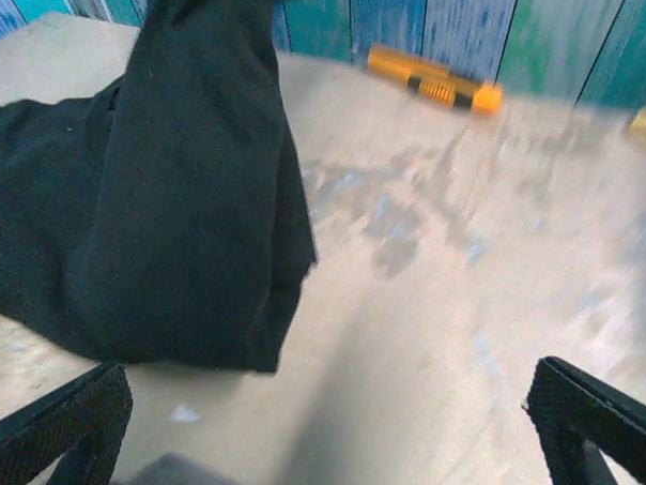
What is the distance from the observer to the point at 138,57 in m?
0.168

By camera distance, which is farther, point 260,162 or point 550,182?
point 550,182

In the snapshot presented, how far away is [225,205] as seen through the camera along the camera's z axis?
16.5 cm

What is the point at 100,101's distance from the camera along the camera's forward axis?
377 millimetres

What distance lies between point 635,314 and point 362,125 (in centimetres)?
23.3

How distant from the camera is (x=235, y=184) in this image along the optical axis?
0.535 feet

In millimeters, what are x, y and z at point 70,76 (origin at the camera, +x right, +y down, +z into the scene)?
(-269, -176, 439)

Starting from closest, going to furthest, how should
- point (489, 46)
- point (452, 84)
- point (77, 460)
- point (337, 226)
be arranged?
point (77, 460) < point (337, 226) < point (452, 84) < point (489, 46)

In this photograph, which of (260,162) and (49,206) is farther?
(49,206)

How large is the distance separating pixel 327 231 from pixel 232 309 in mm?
115

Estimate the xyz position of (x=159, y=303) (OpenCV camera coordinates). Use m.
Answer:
(-0.070, 0.026, 0.181)

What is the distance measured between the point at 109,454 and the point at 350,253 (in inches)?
7.77

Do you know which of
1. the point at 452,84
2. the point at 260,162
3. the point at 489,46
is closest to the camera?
the point at 260,162

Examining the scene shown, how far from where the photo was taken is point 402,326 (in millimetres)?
237

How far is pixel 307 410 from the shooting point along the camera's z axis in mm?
212

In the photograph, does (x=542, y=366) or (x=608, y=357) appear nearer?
(x=542, y=366)

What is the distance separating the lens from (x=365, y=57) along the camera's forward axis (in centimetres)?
40.6

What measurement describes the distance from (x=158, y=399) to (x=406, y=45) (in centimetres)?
40.2

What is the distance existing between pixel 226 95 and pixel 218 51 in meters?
0.016

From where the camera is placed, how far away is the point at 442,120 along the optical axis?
35.0cm

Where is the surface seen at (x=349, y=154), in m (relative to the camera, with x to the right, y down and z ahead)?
(0.021, -0.070, 0.331)

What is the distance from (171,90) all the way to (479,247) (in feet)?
0.659

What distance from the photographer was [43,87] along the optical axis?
42.8 centimetres
